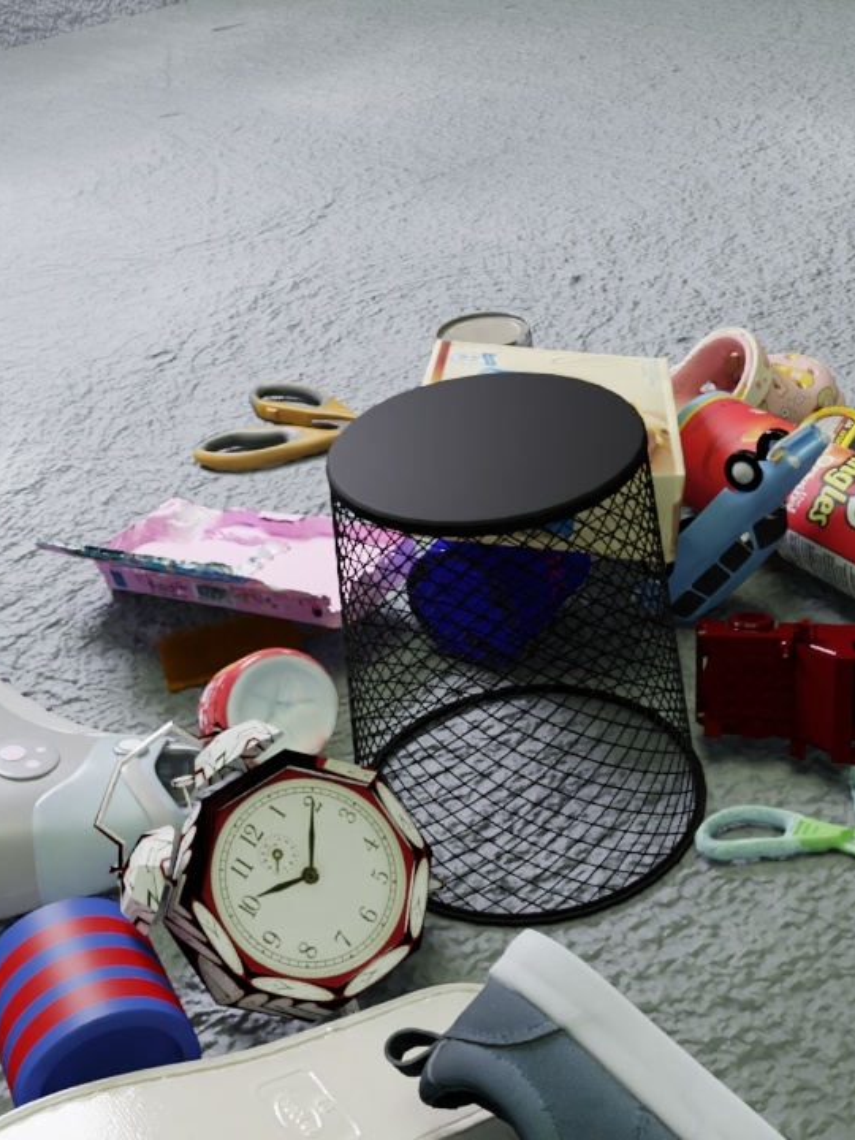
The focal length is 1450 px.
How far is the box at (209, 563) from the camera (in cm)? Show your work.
Edge pixels: (41, 543), (338, 580)
Real size across the line of sight ≈ 18.6 cm
Apparent size = √((338 - 41)² + (580 - 543)²) = 299 px
Depth = focal length × real size / apparent size = 1450 × 18.6 / 299 = 90.2 cm
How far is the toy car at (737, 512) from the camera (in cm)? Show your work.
Edge pixels: (805, 426), (678, 620)
Real size across the line of sight ≈ 13.5 cm
Apparent size = √((805 - 678)² + (620 - 426)²) = 232 px
Depth = focal length × real size / apparent size = 1450 × 13.5 / 232 = 84.4 cm
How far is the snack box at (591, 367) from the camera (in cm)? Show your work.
Edge pixels: (436, 340), (679, 517)
Real size across the line of sight ≈ 17.8 cm
Apparent size = √((679 - 436)² + (517 - 340)²) = 301 px
Depth = focal length × real size / apparent size = 1450 × 17.8 / 301 = 85.7 cm
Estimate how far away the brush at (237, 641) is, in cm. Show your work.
Edge pixels: (162, 675), (318, 630)
Real size across the line of sight ≈ 10.0 cm
Apparent size = √((318 - 162)² + (675 - 630)²) = 162 px
Depth = focal length × real size / apparent size = 1450 × 10.0 / 162 = 89.5 cm
